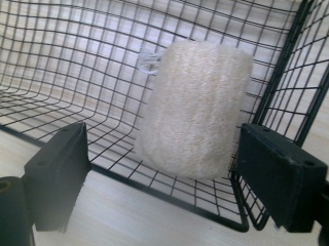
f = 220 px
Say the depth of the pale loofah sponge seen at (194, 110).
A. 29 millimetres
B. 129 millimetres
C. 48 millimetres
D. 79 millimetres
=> B
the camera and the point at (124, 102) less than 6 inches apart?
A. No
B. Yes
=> A
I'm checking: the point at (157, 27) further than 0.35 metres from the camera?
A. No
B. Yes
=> A
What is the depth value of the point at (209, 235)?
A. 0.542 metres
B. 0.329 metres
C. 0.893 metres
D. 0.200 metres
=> D
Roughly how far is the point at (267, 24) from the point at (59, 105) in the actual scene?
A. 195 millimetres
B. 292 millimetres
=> A
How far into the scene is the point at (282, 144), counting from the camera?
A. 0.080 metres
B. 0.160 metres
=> A
